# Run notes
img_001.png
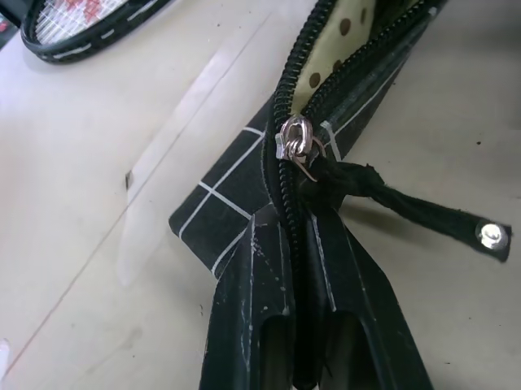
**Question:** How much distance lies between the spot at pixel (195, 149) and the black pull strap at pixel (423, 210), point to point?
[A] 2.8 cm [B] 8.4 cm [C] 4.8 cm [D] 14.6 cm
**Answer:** D

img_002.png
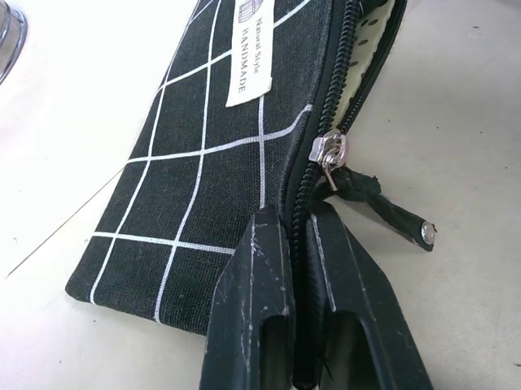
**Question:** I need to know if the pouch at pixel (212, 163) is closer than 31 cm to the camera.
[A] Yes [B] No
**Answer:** A

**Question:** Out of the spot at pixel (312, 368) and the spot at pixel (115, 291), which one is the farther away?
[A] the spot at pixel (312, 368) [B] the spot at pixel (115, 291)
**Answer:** B

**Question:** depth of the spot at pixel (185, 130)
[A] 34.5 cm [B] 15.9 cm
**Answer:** B

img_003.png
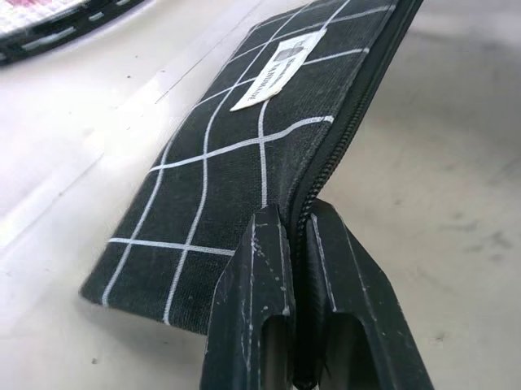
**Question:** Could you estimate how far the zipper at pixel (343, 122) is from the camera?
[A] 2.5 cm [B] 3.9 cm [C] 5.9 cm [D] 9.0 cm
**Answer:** D

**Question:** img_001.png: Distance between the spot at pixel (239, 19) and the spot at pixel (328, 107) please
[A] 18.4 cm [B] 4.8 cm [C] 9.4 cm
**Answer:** A

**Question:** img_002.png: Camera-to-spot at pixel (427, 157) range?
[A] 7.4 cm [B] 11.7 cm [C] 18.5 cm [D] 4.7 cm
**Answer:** B

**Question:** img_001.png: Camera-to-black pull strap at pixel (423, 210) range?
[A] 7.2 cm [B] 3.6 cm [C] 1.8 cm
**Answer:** A

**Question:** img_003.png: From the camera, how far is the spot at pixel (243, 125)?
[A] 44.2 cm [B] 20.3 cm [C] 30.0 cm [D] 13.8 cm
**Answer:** D

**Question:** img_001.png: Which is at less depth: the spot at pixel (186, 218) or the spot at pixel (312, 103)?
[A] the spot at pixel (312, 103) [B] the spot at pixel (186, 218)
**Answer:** A

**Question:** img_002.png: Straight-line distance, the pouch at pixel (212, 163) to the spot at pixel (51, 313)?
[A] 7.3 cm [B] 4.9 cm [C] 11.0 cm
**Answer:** C

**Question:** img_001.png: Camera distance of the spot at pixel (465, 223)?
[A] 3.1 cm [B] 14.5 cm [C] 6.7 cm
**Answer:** C

